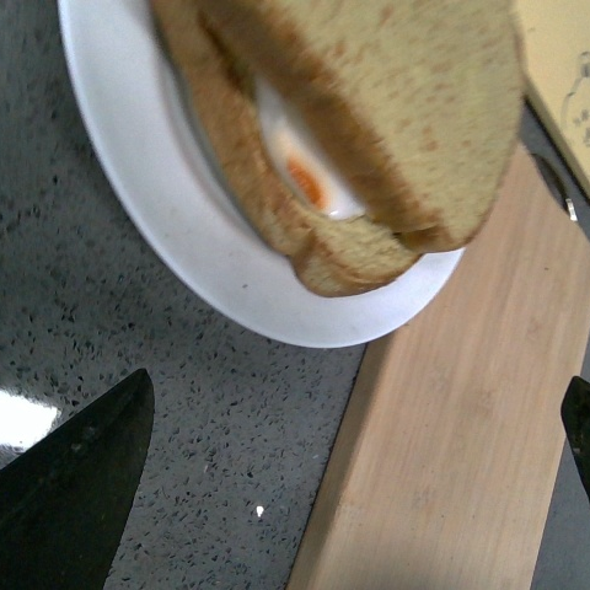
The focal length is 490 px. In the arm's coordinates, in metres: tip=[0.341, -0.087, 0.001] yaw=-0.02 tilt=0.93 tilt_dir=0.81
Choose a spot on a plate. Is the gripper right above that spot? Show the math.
Plate: at (148, 150)
Spot straight below the gripper: (153, 372)
Offset right in the picture ≈ -0.021 m
Offset up in the picture ≈ 0.064 m
Picture right, in the arm's axes = (cos(yaw), sin(yaw)) = (cos(-0.02), sin(-0.02)) = (1.000, -0.020)
Picture up, in the arm's axes = (-sin(yaw), cos(yaw)) = (0.020, 1.000)
Move = offset right × picture right + offset up × picture up = -0.021 × (1.000, -0.020) + 0.064 × (0.020, 1.000) = (-0.020, 0.064) m
Goal = tip + move = (0.341, -0.087) + (-0.020, 0.064) = (0.321, -0.023) m
Distance to move = √((-0.020)² + 0.064²) = 0.067 m
Lined up (within 0.02 m)? 0.067 ≥ 0.02, so no
